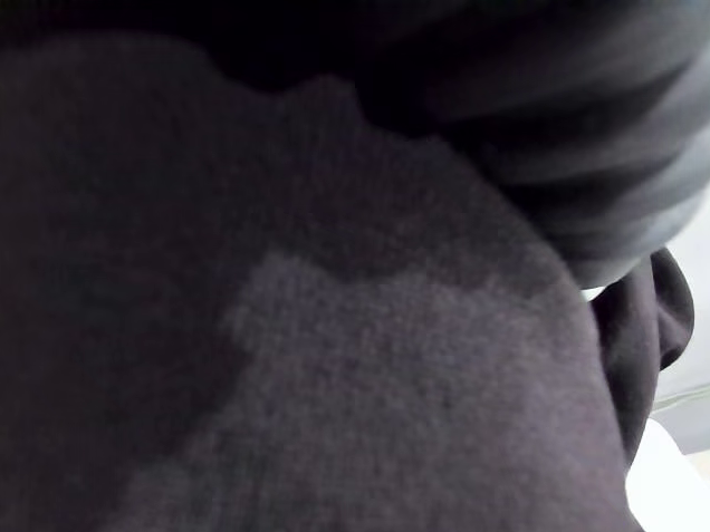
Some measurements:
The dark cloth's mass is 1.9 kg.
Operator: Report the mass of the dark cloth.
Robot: The dark cloth has a mass of 1.9 kg.
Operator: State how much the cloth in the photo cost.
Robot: Can't tell the price from the photo.
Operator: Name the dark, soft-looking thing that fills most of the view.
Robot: Dark fabric
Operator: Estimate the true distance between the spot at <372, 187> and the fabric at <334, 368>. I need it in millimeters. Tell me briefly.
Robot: Looks like 31 millimeters.
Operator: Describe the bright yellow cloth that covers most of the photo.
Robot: The cloth is dark grey, not bright yellow.
